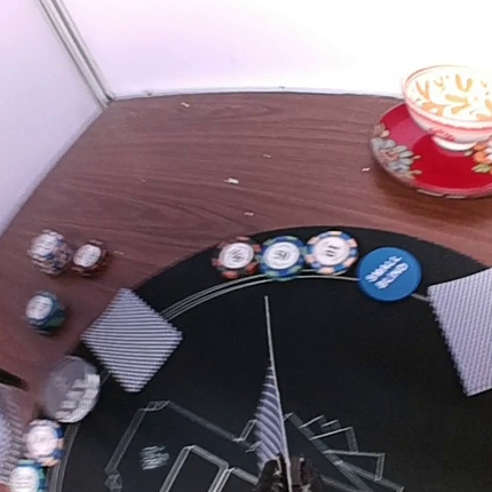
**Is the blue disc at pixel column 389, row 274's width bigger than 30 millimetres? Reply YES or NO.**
YES

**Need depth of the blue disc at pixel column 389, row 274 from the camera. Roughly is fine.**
around 29 centimetres

